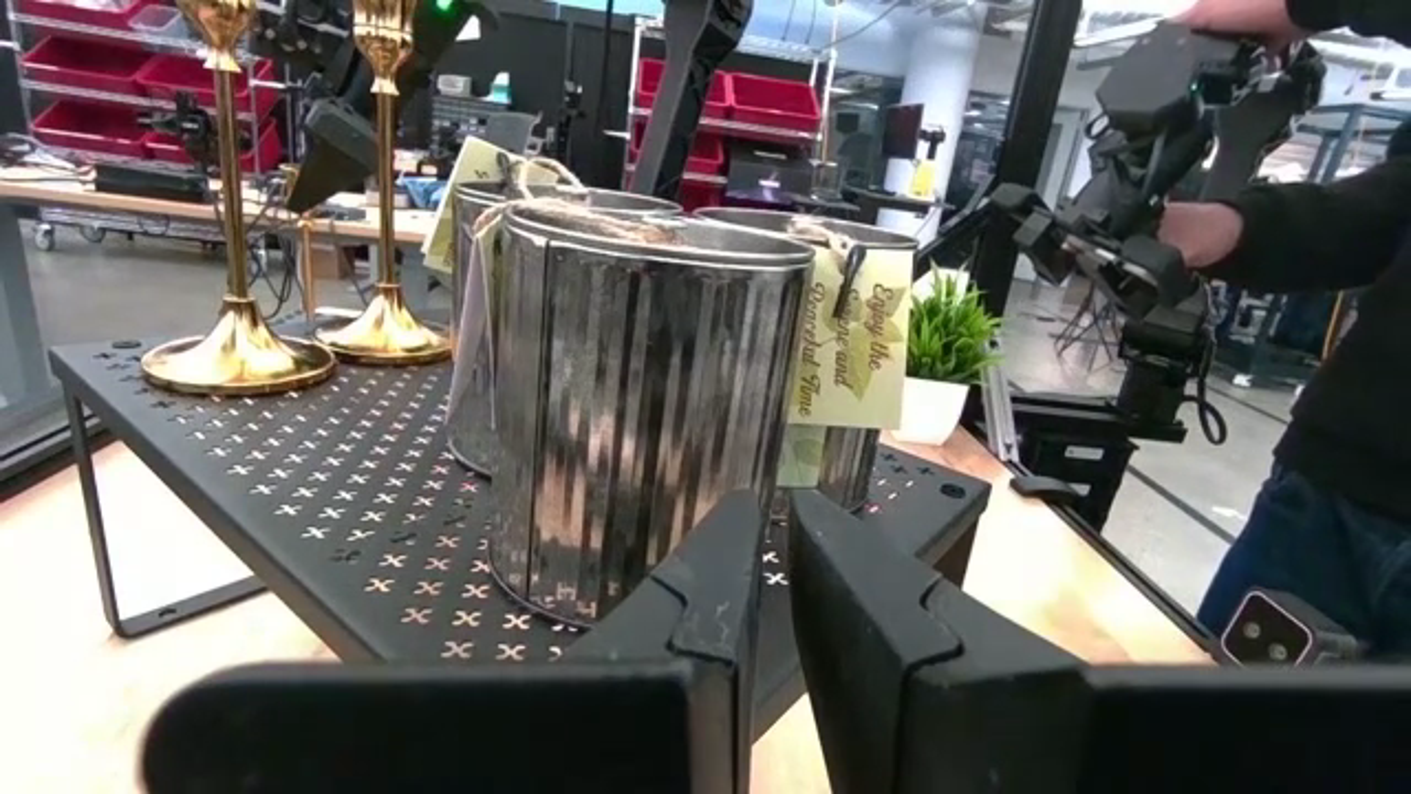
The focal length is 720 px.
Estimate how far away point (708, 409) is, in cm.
15.7
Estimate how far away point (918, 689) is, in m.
0.057
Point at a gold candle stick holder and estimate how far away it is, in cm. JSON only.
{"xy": [237, 360], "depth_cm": 27.3}
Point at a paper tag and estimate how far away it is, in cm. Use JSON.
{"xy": [849, 362], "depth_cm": 20.2}
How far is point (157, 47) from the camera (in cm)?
355.5
